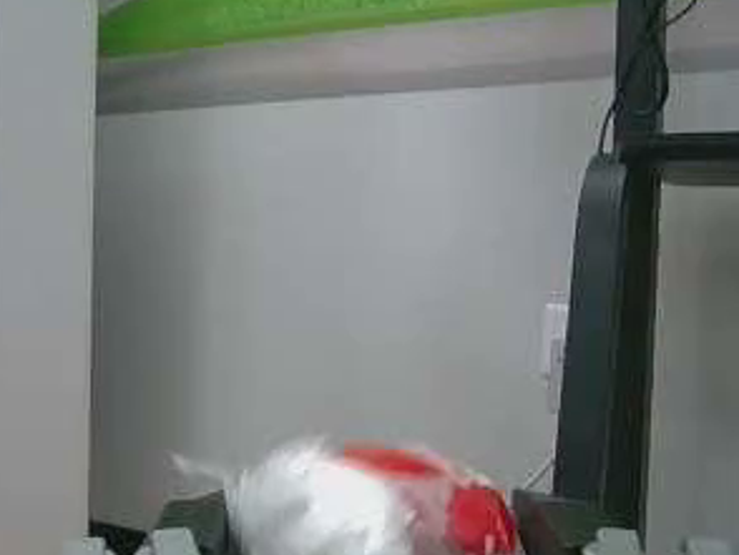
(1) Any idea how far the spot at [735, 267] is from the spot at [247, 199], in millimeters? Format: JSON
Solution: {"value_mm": 645}
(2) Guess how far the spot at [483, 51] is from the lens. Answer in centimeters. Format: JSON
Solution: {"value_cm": 119.3}
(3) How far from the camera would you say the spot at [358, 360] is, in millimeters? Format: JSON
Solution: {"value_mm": 1285}
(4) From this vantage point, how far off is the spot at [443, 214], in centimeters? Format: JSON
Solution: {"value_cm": 122.2}
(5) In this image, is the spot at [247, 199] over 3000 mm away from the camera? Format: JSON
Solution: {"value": false}
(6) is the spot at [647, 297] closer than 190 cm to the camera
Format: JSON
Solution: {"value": true}
